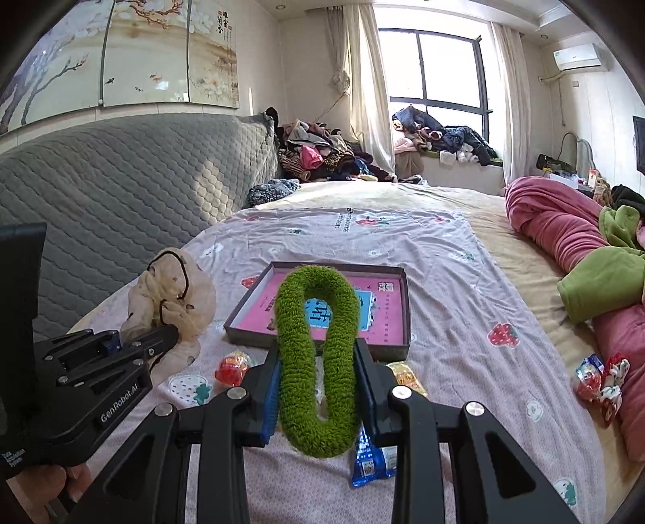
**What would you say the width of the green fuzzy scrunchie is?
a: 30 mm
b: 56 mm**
a

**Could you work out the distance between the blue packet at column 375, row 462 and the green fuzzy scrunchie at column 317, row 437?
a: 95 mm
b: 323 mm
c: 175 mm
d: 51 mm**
c

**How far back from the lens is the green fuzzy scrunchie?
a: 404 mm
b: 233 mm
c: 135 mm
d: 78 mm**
d

